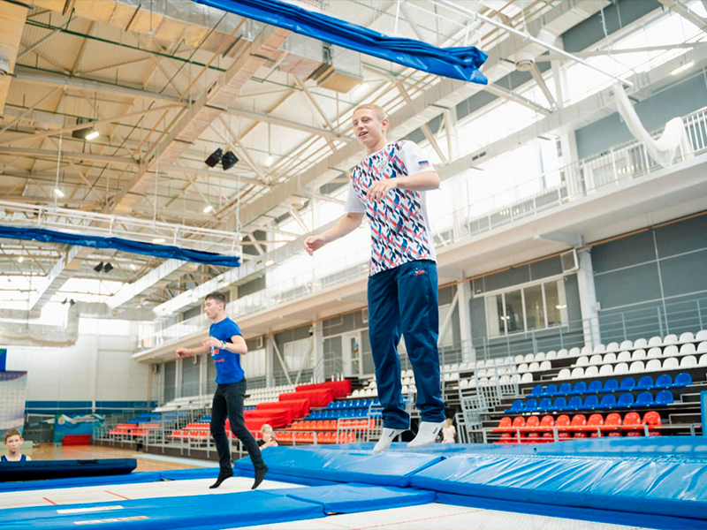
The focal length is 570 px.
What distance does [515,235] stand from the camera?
47.2 ft

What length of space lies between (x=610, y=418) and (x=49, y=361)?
32316mm

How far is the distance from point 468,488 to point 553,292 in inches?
528

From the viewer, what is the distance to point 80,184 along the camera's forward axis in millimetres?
19969

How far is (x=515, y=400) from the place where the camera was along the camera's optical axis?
40.0ft

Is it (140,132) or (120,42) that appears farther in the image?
(140,132)

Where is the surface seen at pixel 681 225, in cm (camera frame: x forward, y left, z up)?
(1286, -736, 88)

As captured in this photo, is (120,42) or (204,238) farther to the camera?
(204,238)

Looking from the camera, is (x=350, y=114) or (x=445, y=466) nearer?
(x=445, y=466)

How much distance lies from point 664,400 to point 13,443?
9456 millimetres

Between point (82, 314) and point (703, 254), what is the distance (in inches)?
1067

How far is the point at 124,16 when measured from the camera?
28.8 ft

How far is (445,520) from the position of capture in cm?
252

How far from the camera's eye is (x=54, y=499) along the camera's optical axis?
4.11 meters

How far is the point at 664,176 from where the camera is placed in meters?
11.2

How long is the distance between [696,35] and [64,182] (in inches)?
772

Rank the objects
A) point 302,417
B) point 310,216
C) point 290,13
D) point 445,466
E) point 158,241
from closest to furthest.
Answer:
1. point 445,466
2. point 290,13
3. point 158,241
4. point 302,417
5. point 310,216

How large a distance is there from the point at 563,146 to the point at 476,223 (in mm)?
3243

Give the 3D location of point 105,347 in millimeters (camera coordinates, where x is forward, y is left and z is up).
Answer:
(35188, 15207, -5069)

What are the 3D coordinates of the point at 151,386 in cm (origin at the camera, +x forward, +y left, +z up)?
(3681, 1296, -780)

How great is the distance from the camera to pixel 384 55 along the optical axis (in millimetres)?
6387

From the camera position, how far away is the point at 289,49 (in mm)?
9828

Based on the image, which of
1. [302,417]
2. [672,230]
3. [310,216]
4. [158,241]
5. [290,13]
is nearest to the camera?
[290,13]
